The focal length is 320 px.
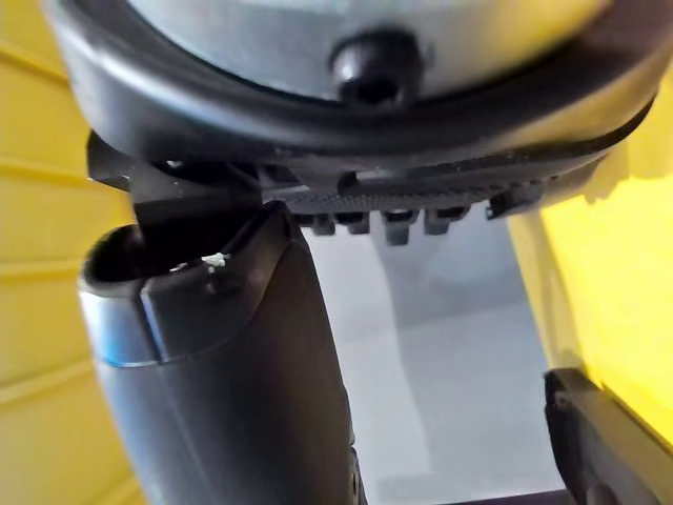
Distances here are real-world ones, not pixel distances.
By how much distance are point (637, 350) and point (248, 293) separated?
0.107 metres

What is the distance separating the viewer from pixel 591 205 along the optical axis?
92 millimetres

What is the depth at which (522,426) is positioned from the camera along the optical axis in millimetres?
152

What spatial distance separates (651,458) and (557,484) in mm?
94

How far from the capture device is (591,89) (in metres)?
0.055

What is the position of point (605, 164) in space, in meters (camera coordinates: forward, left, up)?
(0.090, -0.075, 0.026)

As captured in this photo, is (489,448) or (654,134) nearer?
(654,134)

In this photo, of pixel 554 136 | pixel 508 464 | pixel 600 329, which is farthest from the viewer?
pixel 508 464

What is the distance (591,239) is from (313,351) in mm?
89

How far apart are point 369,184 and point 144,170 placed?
51mm

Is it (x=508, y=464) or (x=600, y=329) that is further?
(x=508, y=464)

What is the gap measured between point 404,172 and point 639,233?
69mm

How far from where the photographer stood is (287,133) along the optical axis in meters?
0.058

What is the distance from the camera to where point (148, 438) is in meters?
0.059

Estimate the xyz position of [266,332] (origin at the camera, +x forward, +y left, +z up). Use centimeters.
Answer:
(6.1, 1.5, -1.5)

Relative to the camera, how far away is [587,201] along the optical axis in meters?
0.093

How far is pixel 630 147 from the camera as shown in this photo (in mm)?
87

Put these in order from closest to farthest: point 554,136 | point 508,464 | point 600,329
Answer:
point 554,136, point 600,329, point 508,464

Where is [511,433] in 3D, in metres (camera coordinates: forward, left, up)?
(0.154, -0.082, -0.086)

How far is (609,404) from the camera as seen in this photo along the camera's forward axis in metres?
0.089

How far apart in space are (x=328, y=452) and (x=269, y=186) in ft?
0.215

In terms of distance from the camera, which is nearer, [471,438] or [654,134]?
[654,134]

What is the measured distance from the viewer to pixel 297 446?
0.067 metres
